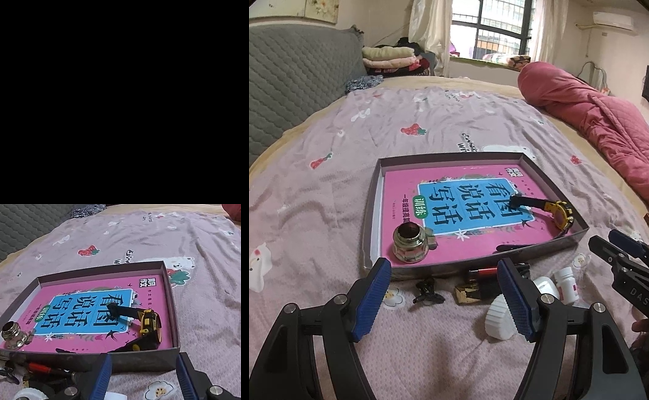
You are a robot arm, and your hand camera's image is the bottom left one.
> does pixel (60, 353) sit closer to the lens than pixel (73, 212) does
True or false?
true
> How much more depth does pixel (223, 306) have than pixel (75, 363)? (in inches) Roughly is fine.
Depth difference is 3 in.
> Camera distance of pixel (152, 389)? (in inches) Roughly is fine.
The depth is 6 in.
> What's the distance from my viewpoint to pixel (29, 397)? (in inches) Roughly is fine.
6 in, roughly.
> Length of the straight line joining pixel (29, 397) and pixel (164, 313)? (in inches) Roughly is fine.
Somewhere around 8 in.
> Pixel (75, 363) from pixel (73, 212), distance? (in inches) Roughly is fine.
Around 58 in, point to point.
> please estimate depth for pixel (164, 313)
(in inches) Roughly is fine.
Estimated at 10 in.
